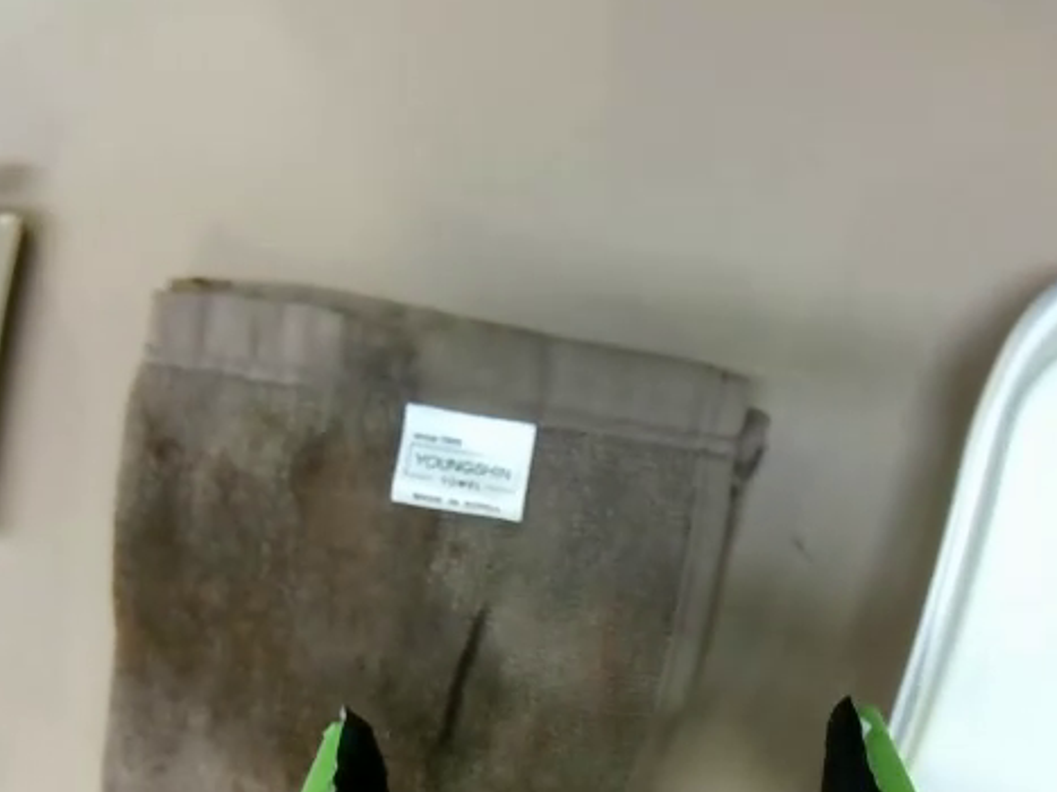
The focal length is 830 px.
Input: How far should the jaws open to grab the white label seen at column 462, row 462?
[1] 0.135 m
[2] 0.015 m
[3] 0.031 m
[4] 0.065 m
Output: 3
